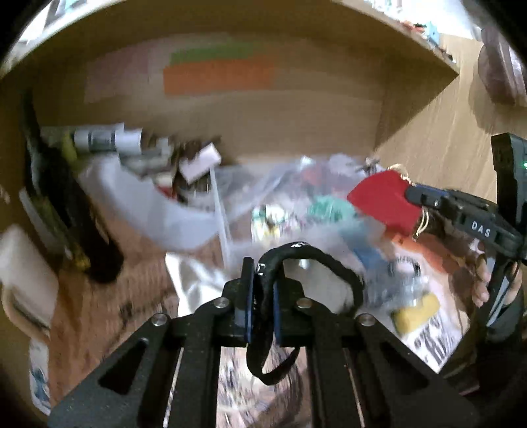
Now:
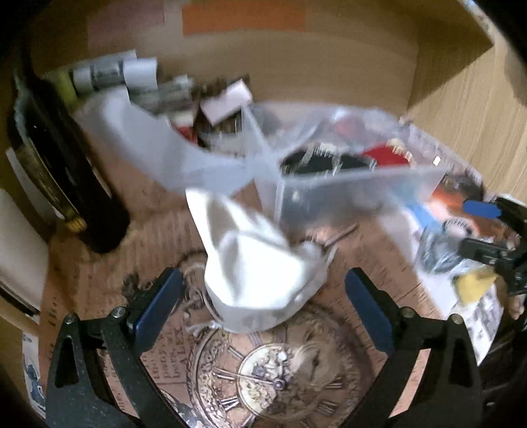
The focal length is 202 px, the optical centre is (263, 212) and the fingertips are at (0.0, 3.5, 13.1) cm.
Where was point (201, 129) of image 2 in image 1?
[180, 186]
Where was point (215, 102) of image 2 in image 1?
[190, 164]
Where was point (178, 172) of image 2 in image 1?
[161, 225]
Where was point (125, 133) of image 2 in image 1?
[118, 193]
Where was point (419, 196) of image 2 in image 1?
[367, 239]
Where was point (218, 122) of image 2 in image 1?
[193, 181]
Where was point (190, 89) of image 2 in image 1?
[170, 153]
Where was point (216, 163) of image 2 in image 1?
[191, 217]
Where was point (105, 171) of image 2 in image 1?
[103, 222]
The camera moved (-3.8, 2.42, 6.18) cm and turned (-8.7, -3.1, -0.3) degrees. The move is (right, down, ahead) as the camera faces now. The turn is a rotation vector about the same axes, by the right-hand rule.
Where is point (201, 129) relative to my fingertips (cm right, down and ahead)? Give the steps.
In image 1: (180, 186)
Lens distortion: too large to triangulate
Depth by eye ~ 27.1 cm
Right of the camera ~ -9.2 cm
Down from the camera ~ -12.3 cm
Offset = (right, down, depth) - fingertips = (-9.2, -12.3, 27.1) - (0.0, 3.5, 13.1) = (-9.2, -15.8, 14.0) cm
Is that point where the fingertips would close? no
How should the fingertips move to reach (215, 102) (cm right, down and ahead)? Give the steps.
In image 1: (190, 164)
Lens distortion: too large to triangulate
Depth by eye ~ 25.4 cm
Right of the camera ~ -6.8 cm
Down from the camera ~ -15.9 cm
Offset = (right, down, depth) - fingertips = (-6.8, -15.9, 25.4) - (0.0, 3.5, 13.1) = (-6.8, -19.4, 12.3) cm
Is that point where the fingertips would close? no
